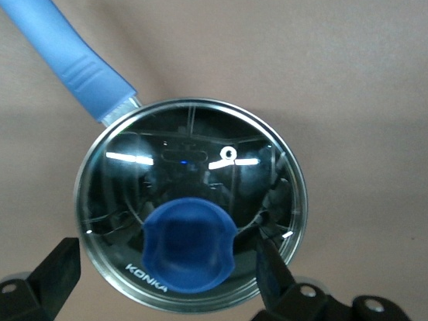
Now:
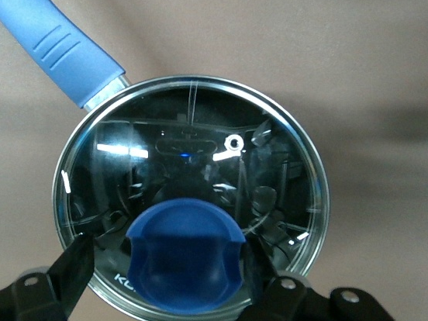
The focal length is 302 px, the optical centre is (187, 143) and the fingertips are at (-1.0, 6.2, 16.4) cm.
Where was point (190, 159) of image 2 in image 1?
[192, 166]
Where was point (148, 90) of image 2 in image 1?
[157, 109]
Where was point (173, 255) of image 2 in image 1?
[179, 244]
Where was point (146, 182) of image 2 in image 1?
[154, 185]
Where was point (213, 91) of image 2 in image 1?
[211, 111]
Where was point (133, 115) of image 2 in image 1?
[141, 127]
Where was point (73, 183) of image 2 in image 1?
[92, 186]
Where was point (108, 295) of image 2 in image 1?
[119, 284]
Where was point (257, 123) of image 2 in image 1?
[248, 136]
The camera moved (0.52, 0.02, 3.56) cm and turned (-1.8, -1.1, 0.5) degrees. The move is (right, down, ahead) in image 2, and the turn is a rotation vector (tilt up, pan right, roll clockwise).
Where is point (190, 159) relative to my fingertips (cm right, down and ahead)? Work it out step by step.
In image 1: (192, 166)
Lens distortion: small
Without the rotation = (192, 166) rotated by (1.8, 1.1, -0.5) degrees = (198, 156)
Parallax in x = 198 - 190 = 8 px, too small to triangulate
Depth by eye ≈ 16.5 cm
Right of the camera = (x - centre x) · depth / focal length = (190 - 187) · 16.5 / 302 = 0.2 cm
Down from the camera = (y - centre y) · depth / focal length = (159 - 143) · 16.5 / 302 = 0.9 cm
Offset = (right, down, depth) - fingertips = (0.2, 0.9, 16.5) - (-1.0, 6.2, 16.4) = (1.2, -5.3, 0.1) cm
Would the fingertips close on that exact spot? no
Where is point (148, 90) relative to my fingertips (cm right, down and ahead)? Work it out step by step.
In image 1: (157, 109)
Lens distortion: small
Without the rotation = (157, 109) rotated by (1.8, 1.1, -0.5) degrees = (162, 100)
Parallax in x = 162 - 148 = 14 px
Pixels from centre = 162 - 187 = -25 px
Depth = (focal length · move right - pixels from centre · move ahead) / parallax = (302 · 0.52 - (-25) · 3.56) / 14 = (157.04 - (-89)) / 14 = 246.04 / 14 = 17.6 cm
Right of the camera = (x - centre x) · depth / focal length = (148 - 187) · 17.6 / 302 = -2.3 cm
Down from the camera = (y - centre y) · depth / focal length = (90 - 143) · 17.6 / 302 = -3.1 cm
Offset = (right, down, depth) - fingertips = (-2.3, -3.1, 17.6) - (-1.0, 6.2, 16.4) = (-1.3, -9.3, 1.2) cm
Would the fingertips close on that exact spot? no
